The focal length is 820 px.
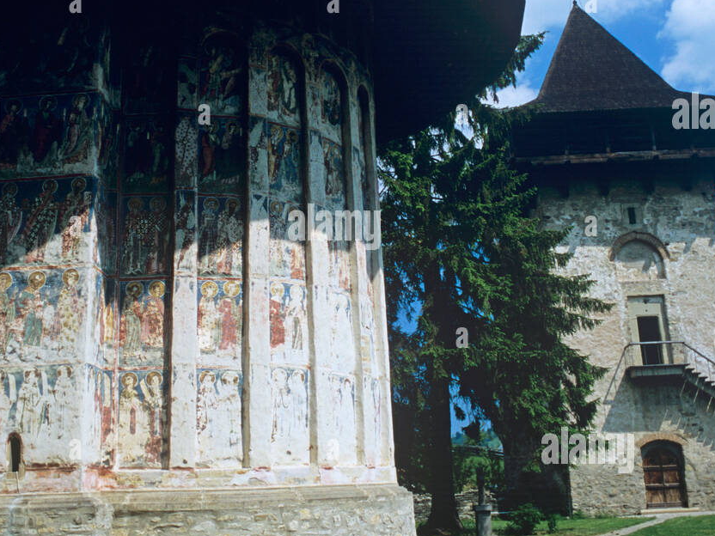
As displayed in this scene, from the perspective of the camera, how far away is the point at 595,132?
82.8ft

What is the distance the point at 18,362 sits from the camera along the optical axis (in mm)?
7108

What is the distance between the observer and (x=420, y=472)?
1758cm

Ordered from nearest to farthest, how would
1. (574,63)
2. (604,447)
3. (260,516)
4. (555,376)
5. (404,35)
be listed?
(260,516)
(404,35)
(555,376)
(604,447)
(574,63)

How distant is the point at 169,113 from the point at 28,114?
134 cm

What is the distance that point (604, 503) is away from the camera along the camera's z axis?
2225 centimetres

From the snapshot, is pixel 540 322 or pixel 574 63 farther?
pixel 574 63

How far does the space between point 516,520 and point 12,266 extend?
1248cm

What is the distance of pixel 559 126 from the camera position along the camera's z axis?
82.1 feet

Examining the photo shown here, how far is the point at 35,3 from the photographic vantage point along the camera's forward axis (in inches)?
316

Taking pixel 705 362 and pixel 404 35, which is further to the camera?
pixel 705 362

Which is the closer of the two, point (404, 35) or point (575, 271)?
point (404, 35)

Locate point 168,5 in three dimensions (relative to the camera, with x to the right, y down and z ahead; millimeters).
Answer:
(-1955, -2720, 8484)

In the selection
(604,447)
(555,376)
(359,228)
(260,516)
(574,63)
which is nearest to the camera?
(260,516)

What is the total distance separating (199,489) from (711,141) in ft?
75.0

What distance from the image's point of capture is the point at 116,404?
24.5 feet

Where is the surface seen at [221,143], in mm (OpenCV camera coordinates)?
(-1374, -1261, 8276)

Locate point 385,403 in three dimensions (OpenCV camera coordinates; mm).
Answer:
(310, 1509, 9201)

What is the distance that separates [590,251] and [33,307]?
1975 centimetres

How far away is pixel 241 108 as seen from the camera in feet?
27.7

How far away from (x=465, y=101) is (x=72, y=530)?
8596 millimetres

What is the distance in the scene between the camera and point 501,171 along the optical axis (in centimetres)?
1899

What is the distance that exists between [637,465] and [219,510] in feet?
59.9
